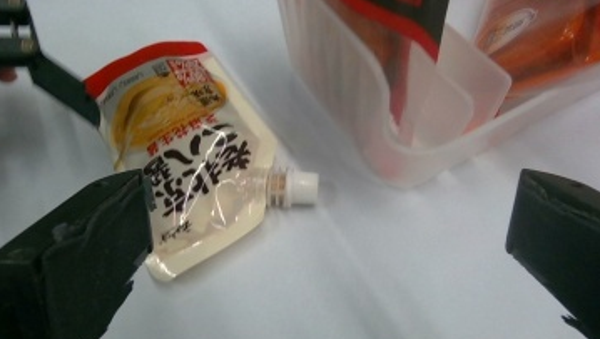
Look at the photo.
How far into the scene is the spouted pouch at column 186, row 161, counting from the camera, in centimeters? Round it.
20 centimeters
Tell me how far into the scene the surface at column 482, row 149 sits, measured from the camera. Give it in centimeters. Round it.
21 centimeters
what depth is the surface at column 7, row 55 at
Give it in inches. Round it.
7 inches
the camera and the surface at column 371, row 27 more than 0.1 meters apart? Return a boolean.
True
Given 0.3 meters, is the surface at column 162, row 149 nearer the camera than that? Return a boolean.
True
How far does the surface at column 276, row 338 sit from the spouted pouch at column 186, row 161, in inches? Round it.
4 inches
